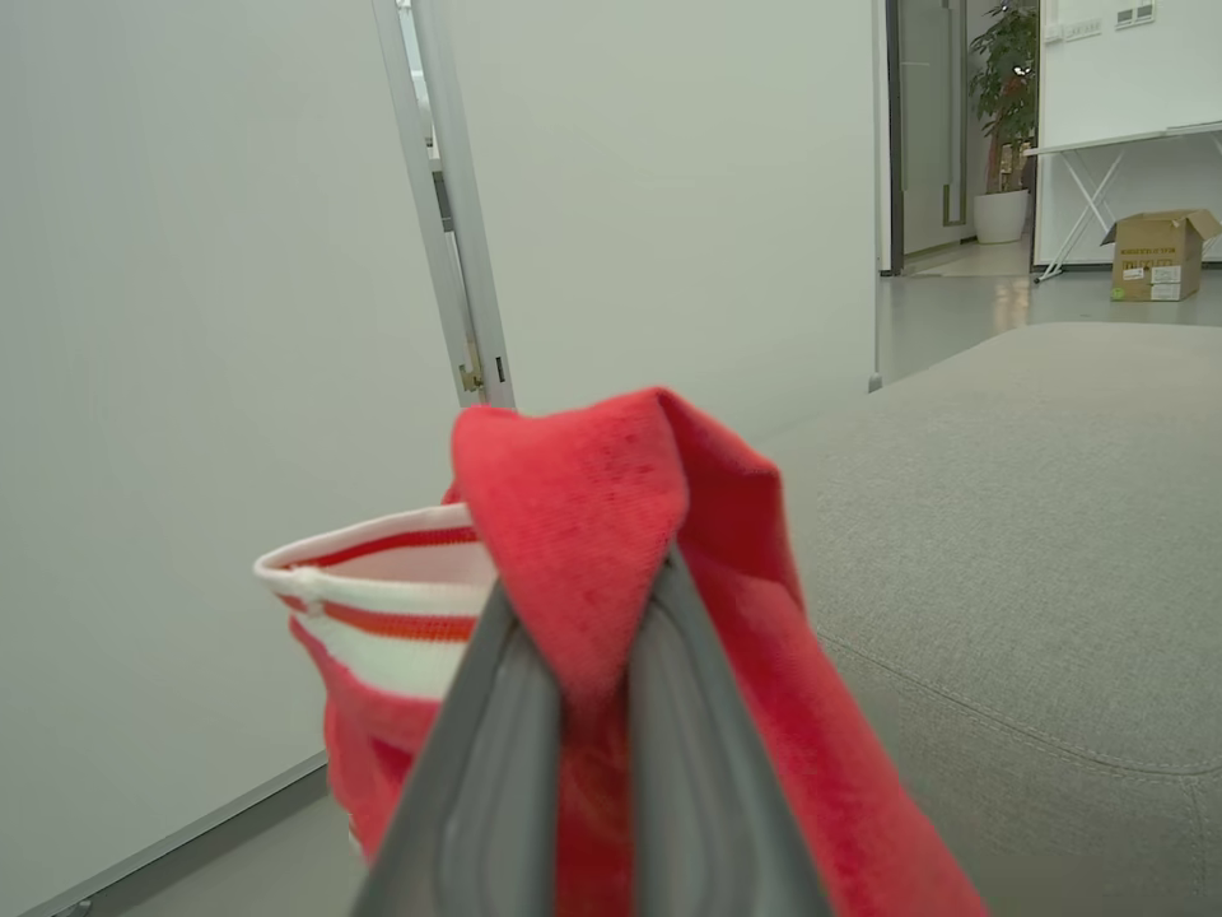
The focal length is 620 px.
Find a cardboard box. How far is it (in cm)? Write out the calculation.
Position in the image: (1158, 252)
Edge pixels: (1114, 253), (1202, 256)
Apparent size = sqrt((1202 - 1114)^2 + (256 - 253)^2) = 88 px
Actual size: about 36.5 cm
Depth = focal length * actual size / apparent size = 620 * 36.5 / 88 = 257.2 cm
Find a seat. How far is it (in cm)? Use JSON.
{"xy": [1095, 510], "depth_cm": 51.3}
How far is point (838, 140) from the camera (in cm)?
116.8
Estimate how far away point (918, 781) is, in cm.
41.3
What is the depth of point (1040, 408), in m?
0.716
